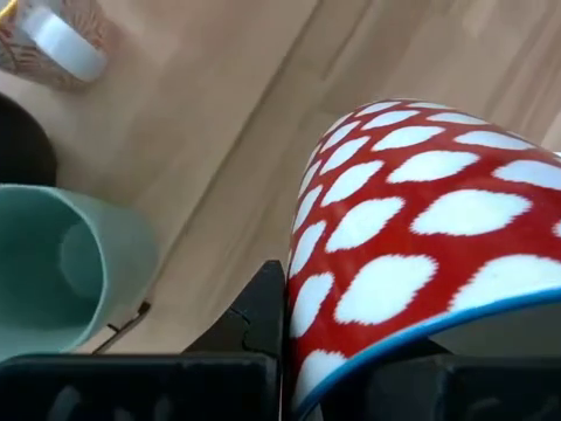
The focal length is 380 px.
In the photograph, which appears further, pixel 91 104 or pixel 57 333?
pixel 91 104

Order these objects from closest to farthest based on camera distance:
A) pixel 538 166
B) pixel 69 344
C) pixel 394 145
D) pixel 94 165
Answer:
pixel 538 166
pixel 394 145
pixel 69 344
pixel 94 165

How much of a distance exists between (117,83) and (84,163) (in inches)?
2.44

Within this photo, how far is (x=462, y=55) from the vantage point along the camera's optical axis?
31.3 cm

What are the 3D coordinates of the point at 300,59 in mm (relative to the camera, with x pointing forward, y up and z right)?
(313, 125, 16)

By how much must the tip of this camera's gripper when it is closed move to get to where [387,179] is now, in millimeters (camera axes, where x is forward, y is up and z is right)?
(-28, 27, 18)

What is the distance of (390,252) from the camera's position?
0.213 ft

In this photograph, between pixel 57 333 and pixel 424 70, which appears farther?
pixel 424 70

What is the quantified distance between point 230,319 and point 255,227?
0.24 meters

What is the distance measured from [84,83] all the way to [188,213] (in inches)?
4.73

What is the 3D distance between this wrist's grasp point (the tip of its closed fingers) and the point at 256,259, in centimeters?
20.3

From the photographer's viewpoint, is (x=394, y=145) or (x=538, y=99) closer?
(x=394, y=145)

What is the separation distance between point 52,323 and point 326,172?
8.07 inches

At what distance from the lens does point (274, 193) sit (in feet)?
1.02

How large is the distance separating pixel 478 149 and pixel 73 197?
17.6 centimetres

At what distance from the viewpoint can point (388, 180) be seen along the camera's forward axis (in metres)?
0.08

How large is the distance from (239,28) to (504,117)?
0.724 ft

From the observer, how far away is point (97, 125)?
0.27 meters

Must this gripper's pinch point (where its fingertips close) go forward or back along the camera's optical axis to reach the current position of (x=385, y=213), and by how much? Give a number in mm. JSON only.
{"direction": "back", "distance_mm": 37}

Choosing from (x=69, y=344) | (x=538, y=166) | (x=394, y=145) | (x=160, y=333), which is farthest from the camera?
(x=160, y=333)

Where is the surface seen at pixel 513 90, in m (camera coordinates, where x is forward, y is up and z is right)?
(0.312, 0.096, 0.187)

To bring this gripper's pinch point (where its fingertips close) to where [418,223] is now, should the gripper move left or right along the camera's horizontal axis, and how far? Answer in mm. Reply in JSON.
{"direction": "right", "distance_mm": 19}

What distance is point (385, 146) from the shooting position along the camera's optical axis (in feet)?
0.32

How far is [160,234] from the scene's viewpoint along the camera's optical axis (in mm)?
266

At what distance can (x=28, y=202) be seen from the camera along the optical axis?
0.641 ft

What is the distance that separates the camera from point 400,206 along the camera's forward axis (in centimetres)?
7.2

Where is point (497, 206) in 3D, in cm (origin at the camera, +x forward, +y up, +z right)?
(6.2, 0.1, 3.5)
